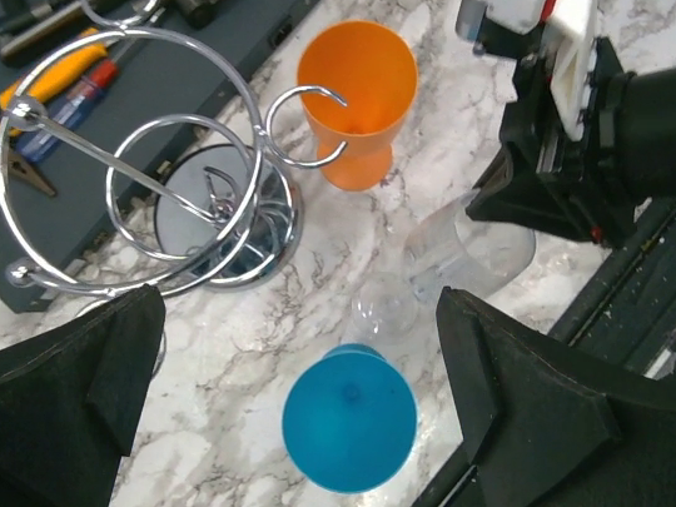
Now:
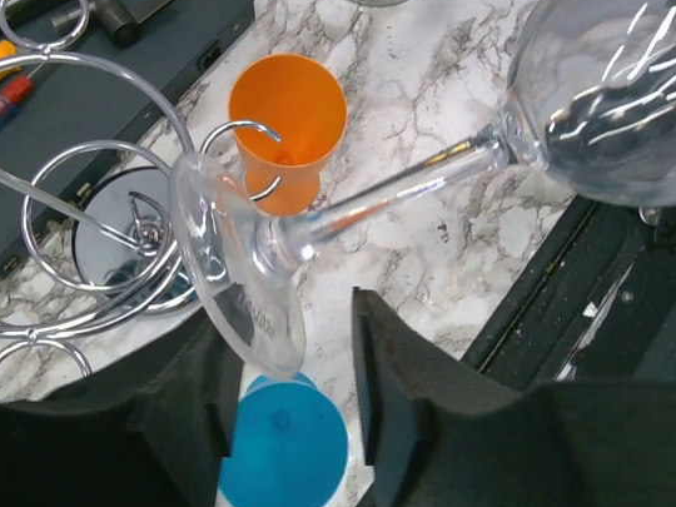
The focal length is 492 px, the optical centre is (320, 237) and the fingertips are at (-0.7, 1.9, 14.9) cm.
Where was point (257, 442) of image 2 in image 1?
[326, 412]
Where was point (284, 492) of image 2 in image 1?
[353, 463]
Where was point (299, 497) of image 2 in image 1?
[367, 469]
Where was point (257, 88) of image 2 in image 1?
[325, 57]
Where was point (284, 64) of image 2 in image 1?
[353, 31]
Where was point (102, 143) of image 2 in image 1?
[179, 117]
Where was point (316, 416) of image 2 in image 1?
[386, 390]
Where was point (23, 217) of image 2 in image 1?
[107, 186]
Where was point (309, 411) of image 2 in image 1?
[380, 385]
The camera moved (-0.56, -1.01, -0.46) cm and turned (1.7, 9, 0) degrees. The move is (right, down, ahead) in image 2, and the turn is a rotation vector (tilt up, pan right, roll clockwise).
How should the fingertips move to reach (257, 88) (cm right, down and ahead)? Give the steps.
Same point in image 1: (325, 57)
Lens distortion: small
Without the rotation = (325, 57) rotated by (-1.7, -9, 0) degrees = (248, 72)
Parallax in y = 72 - 88 = -16 px
Pixels from centre = 72 - 237 = -165 px
Depth = (focal length · move down - pixels from centre · move ahead) / parallax = (492 · (-1.01) - (-165) · (-0.46)) / (-16) = (-496.92 - 75.9) / (-16) = -572.82 / (-16) = 35.8 cm
Right of the camera = (x - centre x) · depth / focal length = (257 - 320) · 35.8 / 492 = -4.6 cm
Down from the camera = (y - centre y) · depth / focal length = (88 - 237) · 35.8 / 492 = -10.8 cm
Offset = (right, down, depth) - fingertips = (-4.6, -10.8, 35.8) - (-0.7, 1.9, 14.9) = (-3.9, -12.7, 20.9) cm
Is that point where the fingertips would close? no
